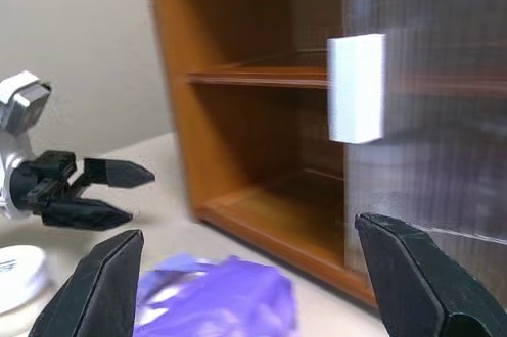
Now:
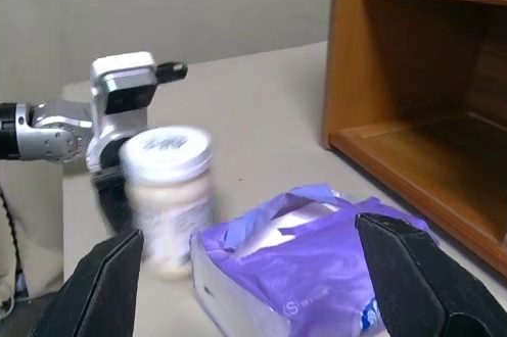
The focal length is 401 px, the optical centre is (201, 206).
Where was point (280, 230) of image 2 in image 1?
[152, 306]
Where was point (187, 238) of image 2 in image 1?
out of view
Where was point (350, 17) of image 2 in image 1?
[187, 107]
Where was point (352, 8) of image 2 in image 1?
[187, 100]
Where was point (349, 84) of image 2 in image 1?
[201, 162]
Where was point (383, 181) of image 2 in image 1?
[248, 240]
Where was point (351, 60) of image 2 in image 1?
[197, 142]
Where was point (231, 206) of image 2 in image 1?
hidden
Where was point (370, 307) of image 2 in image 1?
out of view
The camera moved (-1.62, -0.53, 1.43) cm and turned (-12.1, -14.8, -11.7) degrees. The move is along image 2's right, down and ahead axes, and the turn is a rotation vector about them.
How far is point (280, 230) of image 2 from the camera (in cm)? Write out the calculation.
Same point in image 1: (152, 306)
Lens distortion: small
With the camera's turn undone = (152, 306) rotated by (12.1, 14.8, 11.7) degrees = (246, 218)
Shift in x = 246 - 280 = -34 px
Pixels from centre = 246 - 201 = 45 px
Depth = (focal length * move right - pixels from centre * move ahead) / shift = (401 * (-1.62) - 45 * 1.43) / (-34) = (-649.62 - 64.35) / (-34) = -713.97 / (-34) = 21.0 cm
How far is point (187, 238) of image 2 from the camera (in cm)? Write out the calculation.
Same point in image 1: out of view, so can't triangulate
Depth: about 25.9 cm
